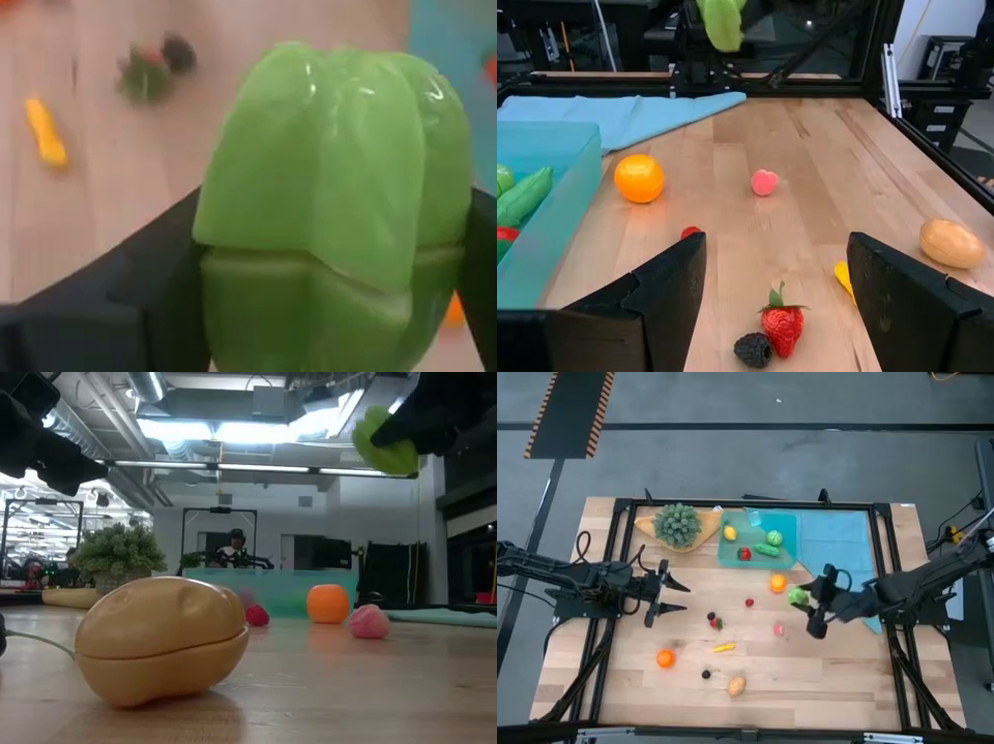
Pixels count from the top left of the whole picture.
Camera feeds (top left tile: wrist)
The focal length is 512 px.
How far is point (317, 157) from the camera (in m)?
0.080
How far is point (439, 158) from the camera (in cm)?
8.6
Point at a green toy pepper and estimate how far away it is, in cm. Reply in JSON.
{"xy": [332, 227], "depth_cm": 7.8}
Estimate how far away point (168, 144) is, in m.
0.341
